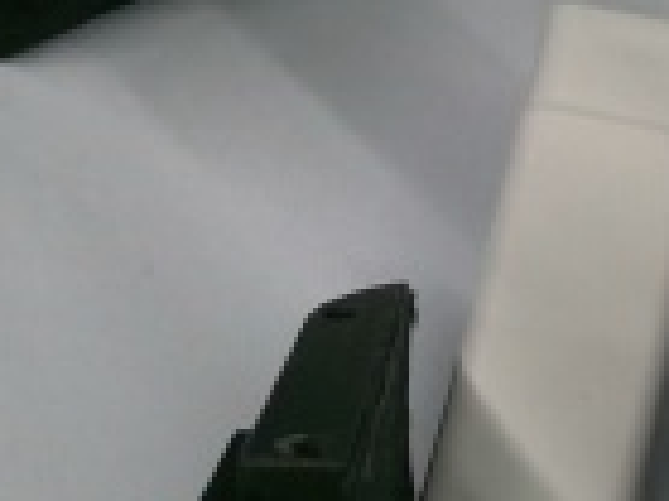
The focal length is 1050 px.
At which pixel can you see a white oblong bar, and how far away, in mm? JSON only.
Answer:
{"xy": [579, 363], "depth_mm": 94}

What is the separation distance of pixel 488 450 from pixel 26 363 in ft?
0.22

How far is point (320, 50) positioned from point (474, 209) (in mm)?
28

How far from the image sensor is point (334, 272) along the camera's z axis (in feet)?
0.40

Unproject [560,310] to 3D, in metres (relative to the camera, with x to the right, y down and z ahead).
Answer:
(0.021, 0.006, 0.095)

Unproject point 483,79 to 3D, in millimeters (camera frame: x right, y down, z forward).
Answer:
(18, -20, 124)

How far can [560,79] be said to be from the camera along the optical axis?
4.00 inches

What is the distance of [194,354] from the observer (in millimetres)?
124

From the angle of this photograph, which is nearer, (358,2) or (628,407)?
(628,407)

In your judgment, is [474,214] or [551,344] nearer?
[551,344]

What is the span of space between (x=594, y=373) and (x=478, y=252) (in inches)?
1.15

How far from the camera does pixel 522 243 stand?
3.86 inches

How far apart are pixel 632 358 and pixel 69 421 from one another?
0.07 metres

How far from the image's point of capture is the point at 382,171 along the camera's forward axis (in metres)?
0.12

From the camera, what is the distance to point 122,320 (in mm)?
127

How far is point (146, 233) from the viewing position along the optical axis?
0.422 ft

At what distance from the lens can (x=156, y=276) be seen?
0.417 ft

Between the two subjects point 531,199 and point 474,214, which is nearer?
point 531,199
